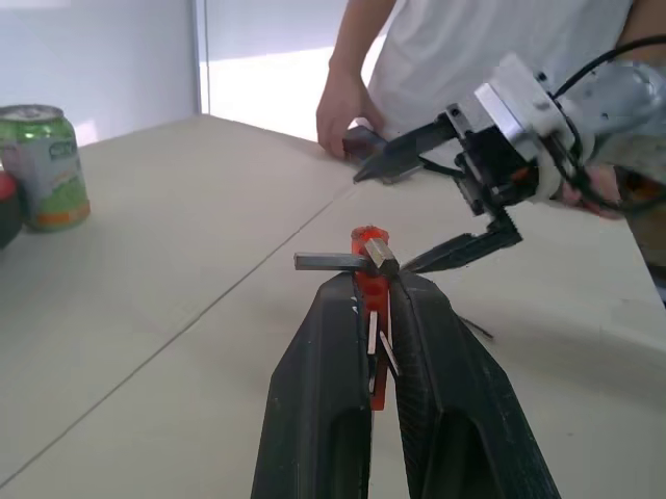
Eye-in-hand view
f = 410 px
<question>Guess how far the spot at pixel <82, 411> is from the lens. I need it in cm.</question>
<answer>Approx. 26 cm</answer>
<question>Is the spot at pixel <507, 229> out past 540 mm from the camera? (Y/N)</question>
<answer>N</answer>
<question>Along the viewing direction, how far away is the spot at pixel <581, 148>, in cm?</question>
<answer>Approx. 23 cm</answer>
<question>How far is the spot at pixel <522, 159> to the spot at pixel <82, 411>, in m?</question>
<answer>Approx. 0.31 m</answer>
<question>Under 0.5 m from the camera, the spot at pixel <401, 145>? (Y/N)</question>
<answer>Y</answer>
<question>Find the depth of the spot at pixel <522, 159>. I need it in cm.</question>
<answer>Approx. 23 cm</answer>
